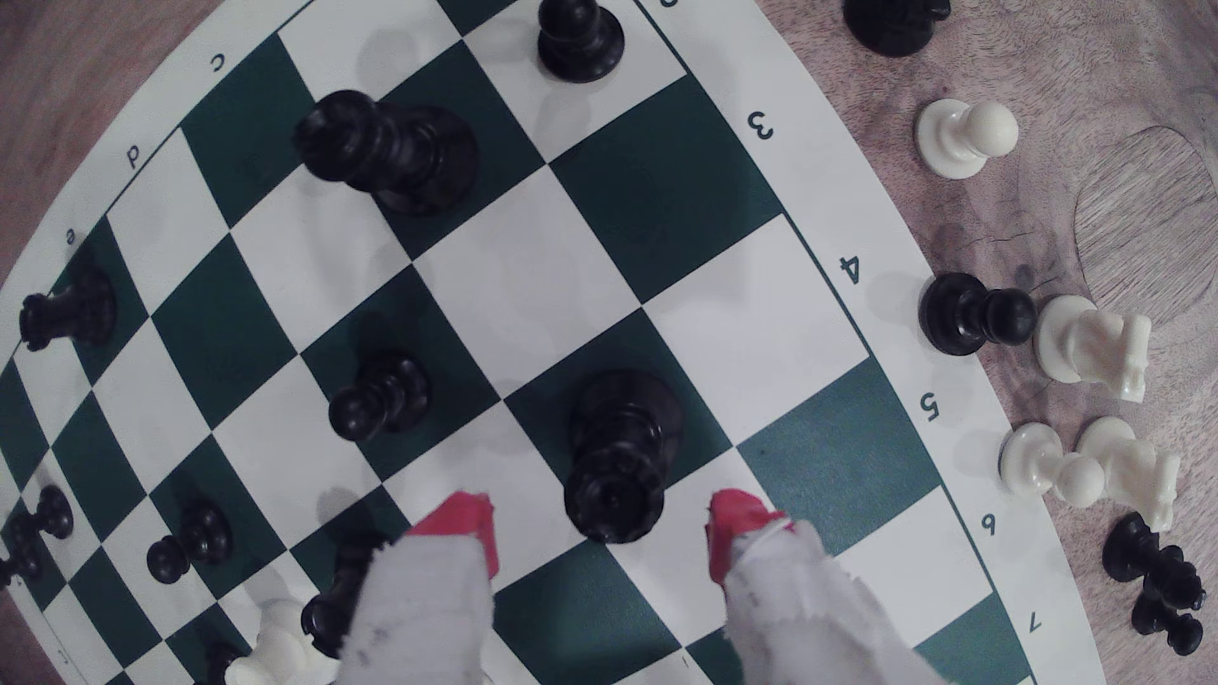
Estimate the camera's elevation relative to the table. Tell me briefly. It's 0.169m up.
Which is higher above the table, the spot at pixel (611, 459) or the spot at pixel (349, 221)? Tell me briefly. It's the spot at pixel (611, 459).
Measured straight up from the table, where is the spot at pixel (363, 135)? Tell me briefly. It's 0.052m up.
